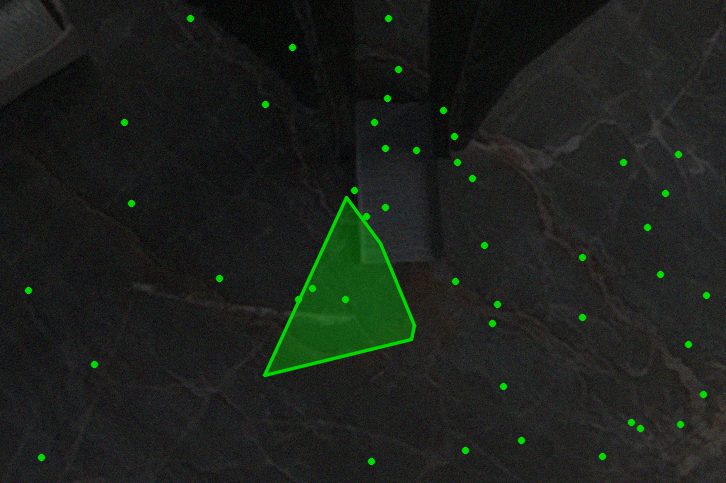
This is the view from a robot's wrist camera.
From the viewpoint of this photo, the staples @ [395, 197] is 15 cm away.
